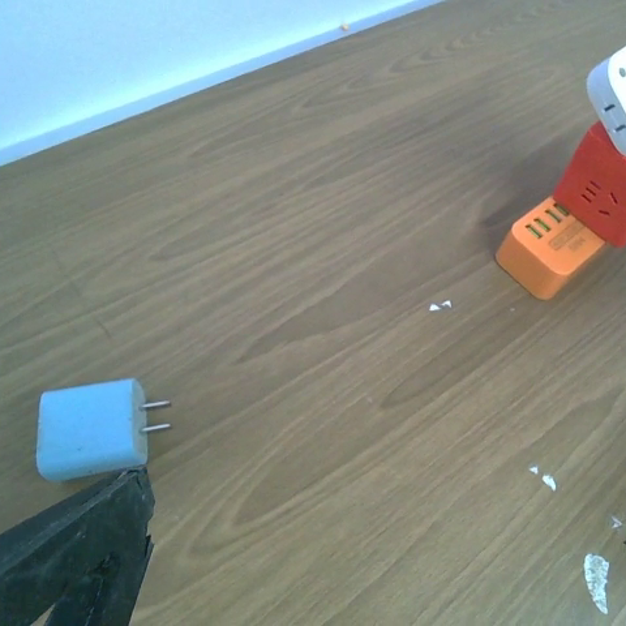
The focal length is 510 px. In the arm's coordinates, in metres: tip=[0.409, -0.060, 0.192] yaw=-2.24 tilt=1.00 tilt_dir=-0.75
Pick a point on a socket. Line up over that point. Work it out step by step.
Socket: at (548, 247)
Spot straight below the gripper: (345, 579)
Gap right in the image: about 0.122 m
Gap up in the image: about 0.188 m
Image right, in the arm's axes = (cos(yaw), sin(yaw)) = (cos(-2.24), sin(-2.24)) = (-0.620, -0.784)
Image up, in the arm's axes = (-sin(yaw), cos(yaw)) = (0.784, -0.620)
Move = gap right * image right + gap up * image up = 0.122 * (-0.620, -0.784) + 0.188 * (0.784, -0.620) = (0.072, -0.212) m
Target = tip + move = (0.409, -0.060) + (0.072, -0.212) = (0.481, -0.272) m
Distance to move = sqrt(0.072^2 + (-0.212)^2) = 0.224 m
Lined up before moving (within 0.02 m)? 0.224 >= 0.02, so no
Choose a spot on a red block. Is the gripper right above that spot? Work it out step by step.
Red block: at (614, 192)
Spot straight below the gripper: (345, 579)
Gap right in the image: about 0.153 m
Gap up in the image: about 0.204 m
Image right, in the arm's axes = (cos(yaw), sin(yaw)) = (cos(-2.24), sin(-2.24)) = (-0.620, -0.784)
Image up, in the arm's axes = (-sin(yaw), cos(yaw)) = (0.784, -0.620)
Move = gap right * image right + gap up * image up = 0.153 * (-0.620, -0.784) + 0.204 * (0.784, -0.620) = (0.065, -0.246) m
Target = tip + move = (0.409, -0.060) + (0.065, -0.246) = (0.474, -0.306) m
Distance to move = sqrt(0.065^2 + (-0.246)^2) = 0.254 m
Lined up (within 0.02 m)? 0.254 >= 0.02, so no
